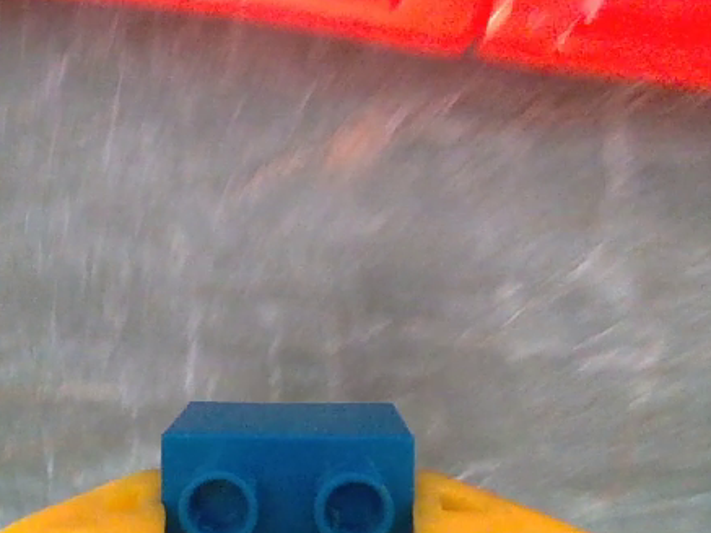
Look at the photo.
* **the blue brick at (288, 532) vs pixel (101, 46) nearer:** the blue brick at (288, 532)
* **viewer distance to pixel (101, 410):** 16 centimeters
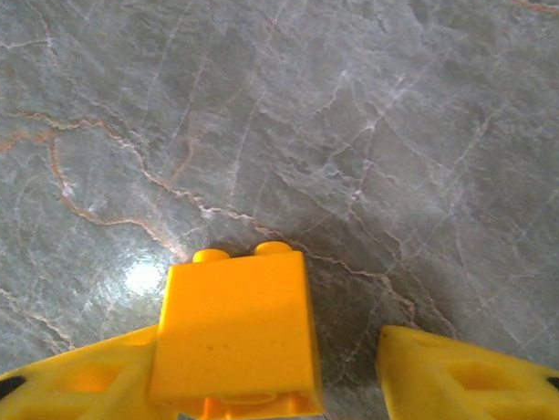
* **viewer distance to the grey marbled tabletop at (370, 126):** 9 centimeters
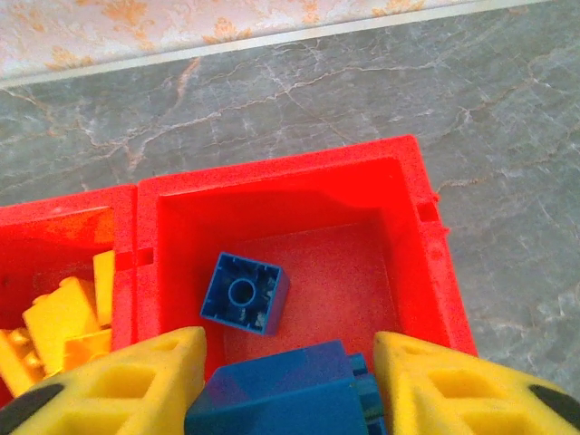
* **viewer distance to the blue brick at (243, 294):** 18 centimeters
